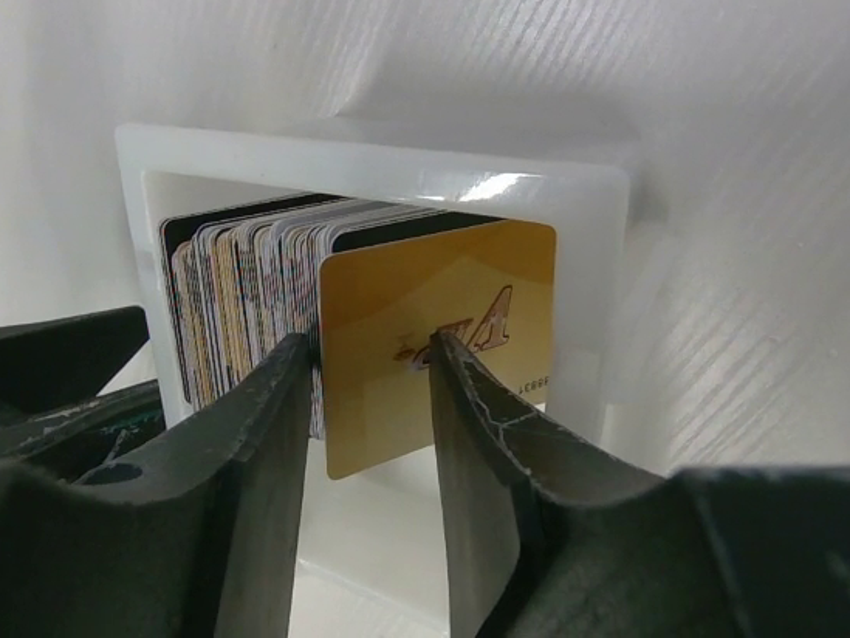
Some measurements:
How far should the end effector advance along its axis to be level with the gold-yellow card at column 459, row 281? To be level with the gold-yellow card at column 459, row 281, the gripper must still advance 0.8 cm.
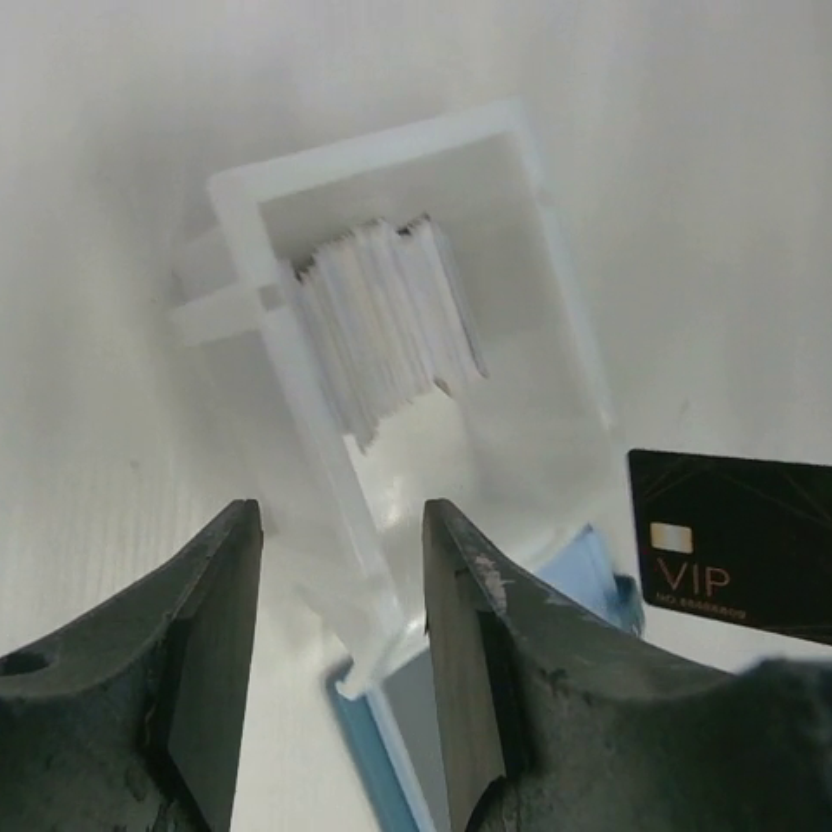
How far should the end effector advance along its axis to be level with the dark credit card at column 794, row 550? To be level with the dark credit card at column 794, row 550, the gripper must still advance 1.4 cm.
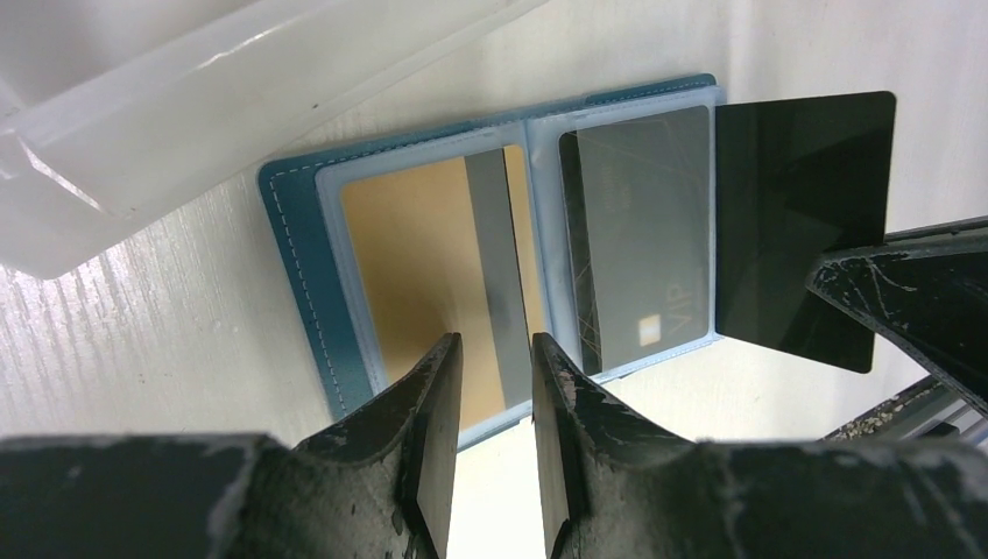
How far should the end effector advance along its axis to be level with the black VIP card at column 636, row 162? To be level with the black VIP card at column 636, row 162, the gripper must still advance 5.2 cm.
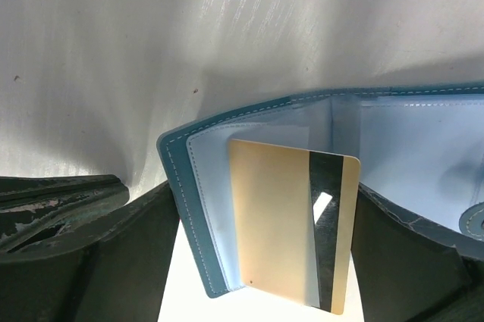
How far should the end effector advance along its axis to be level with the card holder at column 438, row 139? To be level with the card holder at column 438, row 139, the gripper must still advance 1.0 cm.
